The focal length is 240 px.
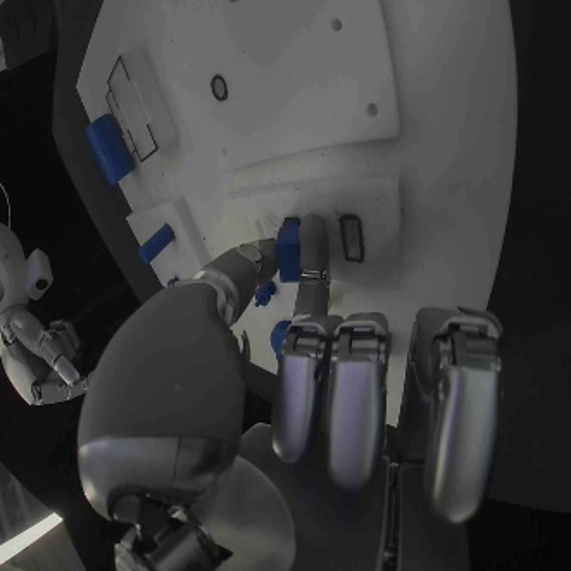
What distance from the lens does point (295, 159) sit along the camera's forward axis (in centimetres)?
12.5

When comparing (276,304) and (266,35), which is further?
(276,304)

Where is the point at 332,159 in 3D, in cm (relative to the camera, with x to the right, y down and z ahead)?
(2.4, -5.2, 11.4)

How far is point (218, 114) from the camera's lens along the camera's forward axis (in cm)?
12.3

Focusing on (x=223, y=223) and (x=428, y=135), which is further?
(x=223, y=223)

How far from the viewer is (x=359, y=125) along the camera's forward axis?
0.09 metres

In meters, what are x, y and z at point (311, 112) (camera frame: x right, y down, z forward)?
(0.013, -0.063, 0.098)

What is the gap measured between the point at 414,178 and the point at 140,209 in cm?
31.2

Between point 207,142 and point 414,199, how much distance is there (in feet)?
0.45

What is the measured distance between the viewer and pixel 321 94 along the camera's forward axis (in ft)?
0.29

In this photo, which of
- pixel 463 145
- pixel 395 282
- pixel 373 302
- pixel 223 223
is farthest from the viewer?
pixel 223 223

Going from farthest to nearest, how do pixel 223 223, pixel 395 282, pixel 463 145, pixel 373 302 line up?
pixel 223 223 → pixel 373 302 → pixel 395 282 → pixel 463 145

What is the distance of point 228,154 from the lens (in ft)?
0.45

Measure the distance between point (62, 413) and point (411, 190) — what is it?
1.37 m

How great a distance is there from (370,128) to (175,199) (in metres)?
0.18

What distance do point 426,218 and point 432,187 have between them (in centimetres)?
1.3

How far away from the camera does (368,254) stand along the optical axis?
12.4 centimetres

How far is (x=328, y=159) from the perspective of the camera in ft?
0.38

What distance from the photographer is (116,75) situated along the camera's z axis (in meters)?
0.13

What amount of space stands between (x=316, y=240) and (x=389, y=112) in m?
0.06

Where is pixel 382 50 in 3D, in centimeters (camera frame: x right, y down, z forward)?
(3.8, -7.0, 6.8)

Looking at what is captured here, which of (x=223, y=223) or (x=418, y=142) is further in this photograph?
(x=223, y=223)

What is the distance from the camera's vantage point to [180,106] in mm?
145
